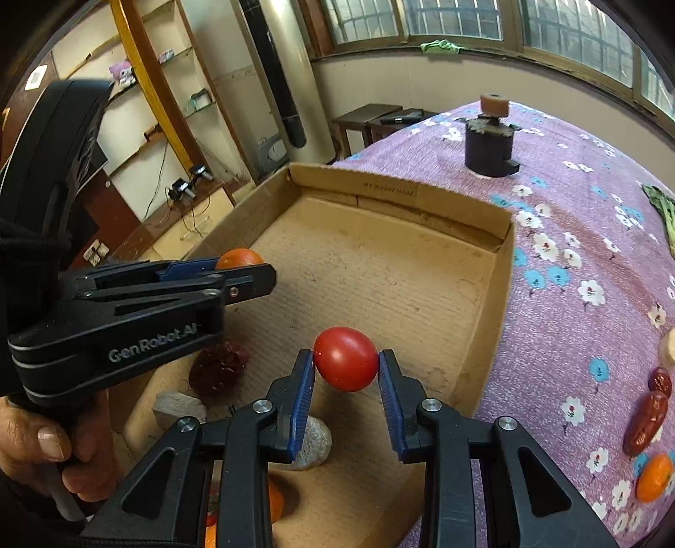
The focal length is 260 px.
depth at the red tomato located at [346, 358] (inches): 4
pixel [191, 243] distance from viewpoint (inches): 56
pixel [436, 76] z-depth (inches): 37
pixel [308, 150] or pixel [165, 321] in front: pixel [165, 321]
pixel [497, 342] observed depth (inches): 4
front-most of pixel [375, 368], pixel [388, 230]: pixel [375, 368]
spatial distance the red tomato located at [346, 358] to pixel [497, 342] (inches): 3
